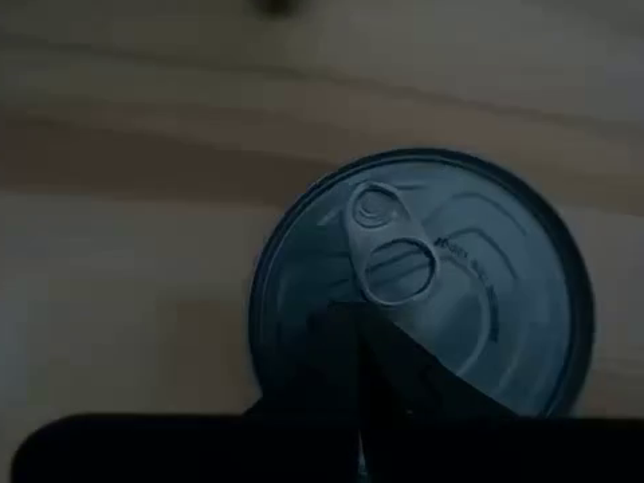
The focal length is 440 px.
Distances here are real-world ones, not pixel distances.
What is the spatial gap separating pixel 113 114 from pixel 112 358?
0.255 ft

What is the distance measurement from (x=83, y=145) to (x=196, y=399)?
8.8cm

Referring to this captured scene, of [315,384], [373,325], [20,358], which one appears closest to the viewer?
[315,384]

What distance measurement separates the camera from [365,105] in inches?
5.44

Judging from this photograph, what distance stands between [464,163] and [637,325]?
74 mm

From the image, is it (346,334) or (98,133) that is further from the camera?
(98,133)

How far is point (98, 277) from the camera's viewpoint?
135 mm

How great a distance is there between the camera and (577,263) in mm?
136

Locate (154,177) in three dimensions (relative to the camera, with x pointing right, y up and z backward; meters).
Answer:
(-0.053, 0.020, -0.136)

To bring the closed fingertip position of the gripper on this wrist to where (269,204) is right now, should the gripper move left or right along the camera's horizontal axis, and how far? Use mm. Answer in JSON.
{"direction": "left", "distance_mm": 23}

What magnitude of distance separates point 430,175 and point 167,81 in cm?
8.9

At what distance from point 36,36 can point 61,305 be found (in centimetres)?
8.7

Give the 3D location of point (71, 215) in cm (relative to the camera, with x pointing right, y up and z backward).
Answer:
(-8.0, 0.8, -13.5)

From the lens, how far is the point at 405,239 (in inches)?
5.28

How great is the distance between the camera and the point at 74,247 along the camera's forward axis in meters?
0.14

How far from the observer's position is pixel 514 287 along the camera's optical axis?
0.439 feet

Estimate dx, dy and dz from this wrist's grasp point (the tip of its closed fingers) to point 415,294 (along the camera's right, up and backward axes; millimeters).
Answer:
(21, 3, -23)

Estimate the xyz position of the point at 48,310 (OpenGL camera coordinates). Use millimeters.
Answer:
(-87, -22, -134)

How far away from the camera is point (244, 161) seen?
5.38 inches

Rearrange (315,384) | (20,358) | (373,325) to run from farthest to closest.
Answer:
(20,358), (373,325), (315,384)

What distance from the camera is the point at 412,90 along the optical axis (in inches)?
5.46

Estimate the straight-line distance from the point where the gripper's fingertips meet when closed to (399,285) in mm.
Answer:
29

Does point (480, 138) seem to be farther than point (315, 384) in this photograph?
Yes

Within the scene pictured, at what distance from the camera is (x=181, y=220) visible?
0.14 meters

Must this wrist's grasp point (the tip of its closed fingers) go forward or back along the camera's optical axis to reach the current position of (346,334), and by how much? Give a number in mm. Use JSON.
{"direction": "back", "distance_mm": 27}

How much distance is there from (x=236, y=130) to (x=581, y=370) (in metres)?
0.13

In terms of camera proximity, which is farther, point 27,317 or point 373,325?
point 27,317
